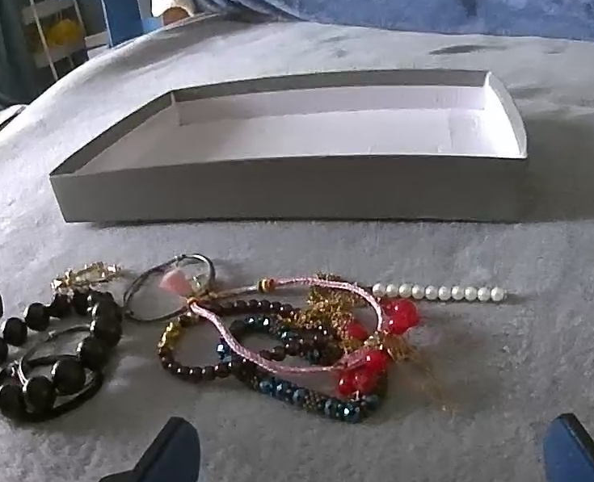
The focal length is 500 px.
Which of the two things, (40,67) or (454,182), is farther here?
(40,67)

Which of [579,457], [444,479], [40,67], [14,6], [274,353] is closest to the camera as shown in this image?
[579,457]

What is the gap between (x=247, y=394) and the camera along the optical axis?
0.174 metres

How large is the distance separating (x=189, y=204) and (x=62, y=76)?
220.0 cm

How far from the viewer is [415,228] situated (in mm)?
250

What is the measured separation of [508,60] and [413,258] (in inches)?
17.76

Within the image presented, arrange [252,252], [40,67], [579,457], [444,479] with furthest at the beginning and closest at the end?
[40,67], [252,252], [444,479], [579,457]

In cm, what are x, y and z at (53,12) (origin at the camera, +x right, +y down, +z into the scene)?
(-115.5, -107.5, 194.6)

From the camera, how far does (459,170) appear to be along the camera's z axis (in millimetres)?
231

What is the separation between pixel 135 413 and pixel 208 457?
0.039m

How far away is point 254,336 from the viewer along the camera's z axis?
0.202 meters

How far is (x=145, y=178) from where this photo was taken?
27.8 centimetres

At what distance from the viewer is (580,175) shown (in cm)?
27.6

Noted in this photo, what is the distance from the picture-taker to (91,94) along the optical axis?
2.212 feet

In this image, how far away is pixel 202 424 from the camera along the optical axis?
16.5cm

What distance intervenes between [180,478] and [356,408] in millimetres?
72

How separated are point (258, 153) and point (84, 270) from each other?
16.1cm

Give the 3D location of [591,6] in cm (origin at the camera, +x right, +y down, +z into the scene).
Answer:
(51.6, -45.3, 72.4)

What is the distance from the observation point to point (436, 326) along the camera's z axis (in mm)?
188

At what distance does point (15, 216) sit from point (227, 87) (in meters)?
0.216

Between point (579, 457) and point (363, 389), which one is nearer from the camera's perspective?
point (579, 457)

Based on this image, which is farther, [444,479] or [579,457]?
[444,479]

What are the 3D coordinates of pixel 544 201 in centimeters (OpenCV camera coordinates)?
(13.7, -2.5, 25.4)
